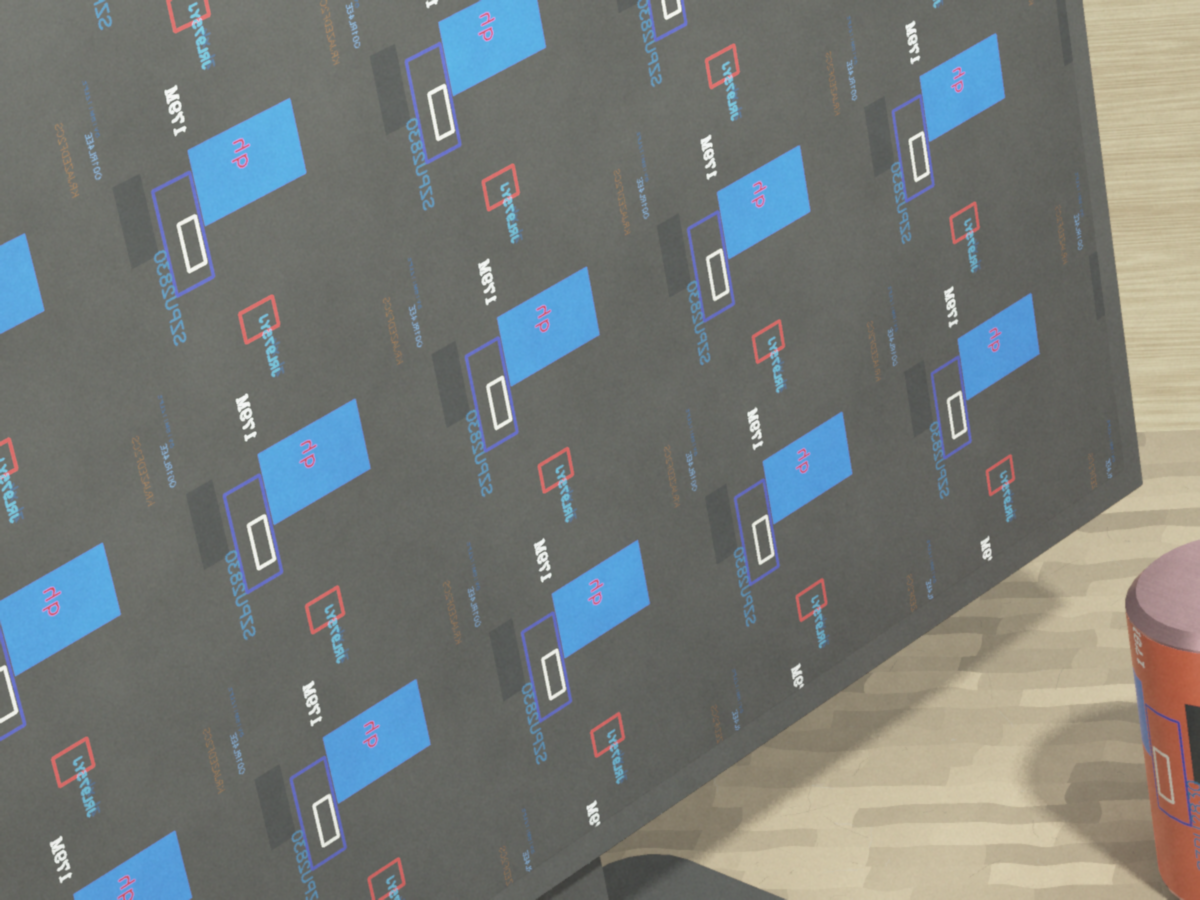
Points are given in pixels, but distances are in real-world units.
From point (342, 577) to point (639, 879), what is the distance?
0.876 feet

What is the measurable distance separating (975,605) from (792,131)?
334 millimetres

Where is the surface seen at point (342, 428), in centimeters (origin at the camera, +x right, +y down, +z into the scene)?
(-7.4, -0.6, 123.7)

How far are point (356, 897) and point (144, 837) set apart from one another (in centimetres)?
8.9

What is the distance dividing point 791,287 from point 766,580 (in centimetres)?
9.6

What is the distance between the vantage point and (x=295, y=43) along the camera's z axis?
46.94 inches

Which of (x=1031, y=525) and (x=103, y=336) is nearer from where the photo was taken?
(x=103, y=336)

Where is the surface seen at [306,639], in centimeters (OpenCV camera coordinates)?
(-8.5, 5.5, 124.6)

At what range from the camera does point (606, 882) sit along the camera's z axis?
1.478m

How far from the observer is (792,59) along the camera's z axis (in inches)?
52.56

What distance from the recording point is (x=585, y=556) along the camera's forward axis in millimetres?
1320

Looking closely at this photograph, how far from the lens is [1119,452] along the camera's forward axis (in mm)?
1497

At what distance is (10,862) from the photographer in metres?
1.187

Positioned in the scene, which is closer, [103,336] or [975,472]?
[103,336]

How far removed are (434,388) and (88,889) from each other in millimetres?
178

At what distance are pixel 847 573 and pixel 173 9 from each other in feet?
1.165

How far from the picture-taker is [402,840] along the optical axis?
50.87 inches

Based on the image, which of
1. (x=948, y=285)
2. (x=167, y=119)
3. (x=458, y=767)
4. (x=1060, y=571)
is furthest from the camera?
(x=1060, y=571)

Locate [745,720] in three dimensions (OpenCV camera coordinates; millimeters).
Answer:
(47, 87, 1390)

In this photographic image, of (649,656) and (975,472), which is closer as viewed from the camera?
(649,656)

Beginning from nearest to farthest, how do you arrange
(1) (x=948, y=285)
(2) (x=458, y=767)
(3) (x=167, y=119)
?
(3) (x=167, y=119)
(2) (x=458, y=767)
(1) (x=948, y=285)

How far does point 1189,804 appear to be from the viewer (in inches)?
54.95

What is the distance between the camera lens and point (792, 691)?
4.602 feet
